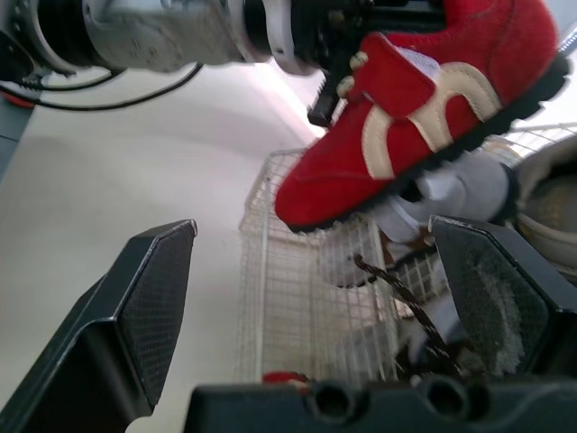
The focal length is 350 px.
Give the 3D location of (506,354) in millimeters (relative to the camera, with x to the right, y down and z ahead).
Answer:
(43, 27, 69)

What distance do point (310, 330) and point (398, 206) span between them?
16.6 centimetres

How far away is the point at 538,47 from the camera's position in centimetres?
12.1

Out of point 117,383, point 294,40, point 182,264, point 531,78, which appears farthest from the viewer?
point 294,40

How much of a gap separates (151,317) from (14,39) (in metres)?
0.266

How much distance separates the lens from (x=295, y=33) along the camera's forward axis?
0.564 ft

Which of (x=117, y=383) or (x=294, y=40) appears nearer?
(x=117, y=383)

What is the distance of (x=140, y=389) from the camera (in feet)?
0.215

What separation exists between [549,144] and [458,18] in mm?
121

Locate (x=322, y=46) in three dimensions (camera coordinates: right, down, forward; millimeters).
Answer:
(17, -84, 173)

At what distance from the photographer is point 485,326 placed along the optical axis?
0.075 m

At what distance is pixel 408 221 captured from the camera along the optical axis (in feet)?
0.688

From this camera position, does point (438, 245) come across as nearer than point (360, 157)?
Yes

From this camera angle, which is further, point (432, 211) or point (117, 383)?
point (432, 211)

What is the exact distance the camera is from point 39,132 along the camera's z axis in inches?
13.03

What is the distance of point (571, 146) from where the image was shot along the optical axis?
18.8 centimetres

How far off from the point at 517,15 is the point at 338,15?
7.5 centimetres

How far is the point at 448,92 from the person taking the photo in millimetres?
131

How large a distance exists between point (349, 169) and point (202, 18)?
0.381 ft

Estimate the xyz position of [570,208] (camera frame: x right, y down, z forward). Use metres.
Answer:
(0.152, -0.004, 0.186)

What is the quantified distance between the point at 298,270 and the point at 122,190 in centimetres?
18.6

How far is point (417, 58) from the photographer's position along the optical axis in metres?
0.131

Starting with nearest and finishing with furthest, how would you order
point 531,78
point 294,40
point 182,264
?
point 182,264, point 531,78, point 294,40
